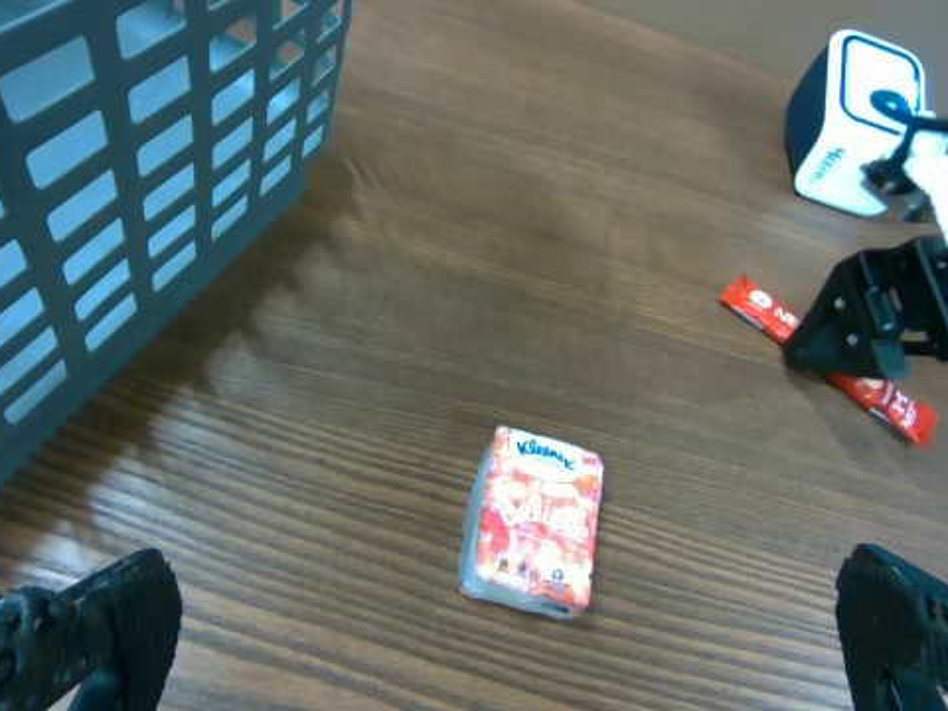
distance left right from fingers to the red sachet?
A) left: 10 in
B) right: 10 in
B) right: 10 in

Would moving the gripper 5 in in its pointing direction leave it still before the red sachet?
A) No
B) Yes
B) Yes

